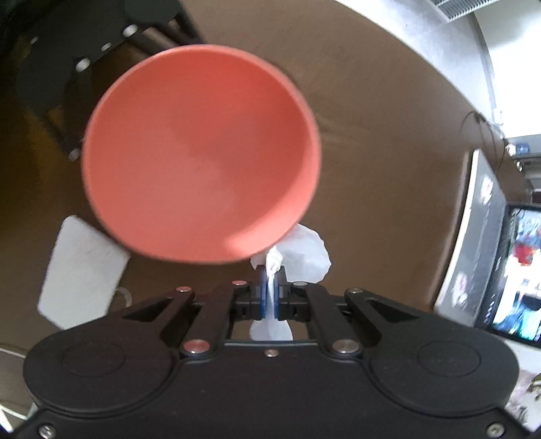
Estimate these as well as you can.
Camera distance of point (251,18)?
[a] 108 mm
[b] 54 mm
[c] 213 mm
[d] 423 mm

c

What distance is there between point (287,293) and point (293,26)?
[a] 138 mm
[b] 651 mm
[c] 1413 mm
[d] 300 mm

d

From the camera's viewpoint, is point (441,137) closer in than point (262,56)?
[a] Yes
[b] No

b

Which one is more distant from the lens: point (57,236) or point (287,293)?
[a] point (57,236)
[b] point (287,293)

a

Compare the depth of point (128,255) and point (293,26); which is closer to the camera?
[a] point (293,26)
[b] point (128,255)

b

